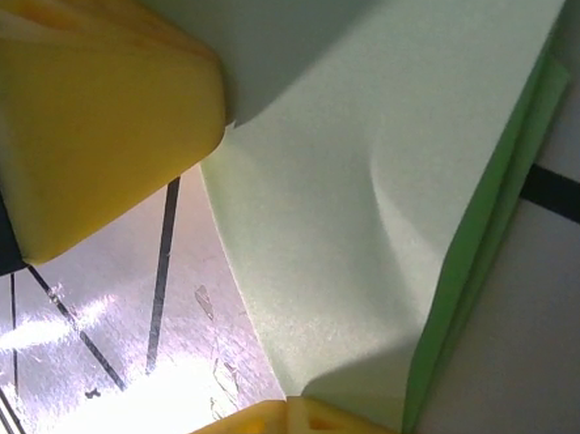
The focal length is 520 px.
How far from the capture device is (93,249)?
145 mm

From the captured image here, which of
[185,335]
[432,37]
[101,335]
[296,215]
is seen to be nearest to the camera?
[432,37]

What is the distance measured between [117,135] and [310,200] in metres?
0.03

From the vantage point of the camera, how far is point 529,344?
0.06m

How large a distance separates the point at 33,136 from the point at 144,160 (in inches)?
0.69

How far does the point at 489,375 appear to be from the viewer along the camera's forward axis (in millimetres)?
66

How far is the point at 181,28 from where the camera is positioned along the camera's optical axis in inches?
3.73

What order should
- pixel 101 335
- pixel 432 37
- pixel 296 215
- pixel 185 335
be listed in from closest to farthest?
pixel 432 37, pixel 296 215, pixel 185 335, pixel 101 335

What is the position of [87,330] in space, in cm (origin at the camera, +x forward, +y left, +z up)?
(15.9, 6.4, -3.6)

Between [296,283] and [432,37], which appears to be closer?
[432,37]

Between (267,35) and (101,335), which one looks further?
(101,335)

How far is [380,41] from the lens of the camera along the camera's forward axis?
69 millimetres

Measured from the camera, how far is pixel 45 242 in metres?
0.07

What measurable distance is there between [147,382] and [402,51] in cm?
10.8

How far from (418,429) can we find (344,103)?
49 millimetres

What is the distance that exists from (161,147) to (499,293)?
54 mm

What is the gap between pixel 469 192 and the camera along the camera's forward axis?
0.209ft

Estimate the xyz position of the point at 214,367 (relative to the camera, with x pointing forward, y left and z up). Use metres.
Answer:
(0.112, 0.017, -0.033)

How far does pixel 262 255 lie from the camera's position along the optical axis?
94 mm

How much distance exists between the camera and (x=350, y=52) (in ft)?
0.24

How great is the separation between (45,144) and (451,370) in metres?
0.06

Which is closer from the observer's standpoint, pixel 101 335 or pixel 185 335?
pixel 185 335

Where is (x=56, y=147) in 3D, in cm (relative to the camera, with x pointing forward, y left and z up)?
(7.0, 3.2, 1.0)
